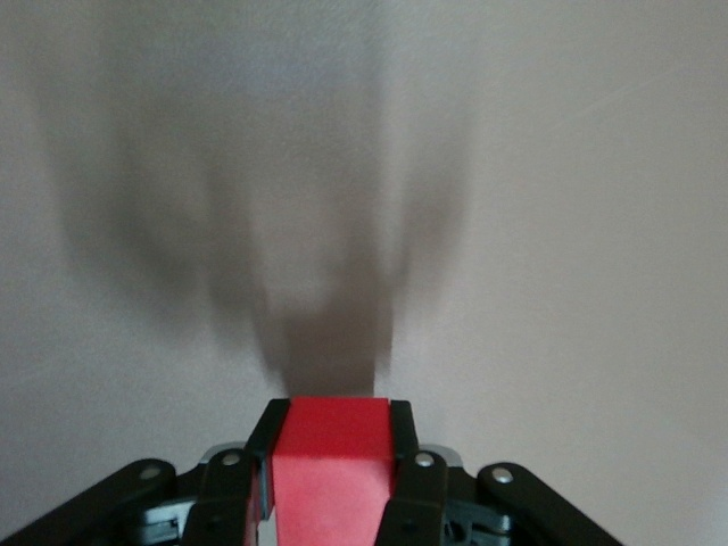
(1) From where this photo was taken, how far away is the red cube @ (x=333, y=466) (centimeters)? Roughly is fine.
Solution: 12 cm.
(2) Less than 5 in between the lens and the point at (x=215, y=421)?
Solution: No.
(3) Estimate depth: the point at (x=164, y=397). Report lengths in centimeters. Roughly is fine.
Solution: 18 cm.
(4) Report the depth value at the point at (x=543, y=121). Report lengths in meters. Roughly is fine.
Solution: 0.16 m.
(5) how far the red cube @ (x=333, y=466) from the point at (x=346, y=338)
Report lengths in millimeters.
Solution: 62 mm.
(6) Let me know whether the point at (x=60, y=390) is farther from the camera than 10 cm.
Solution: Yes.
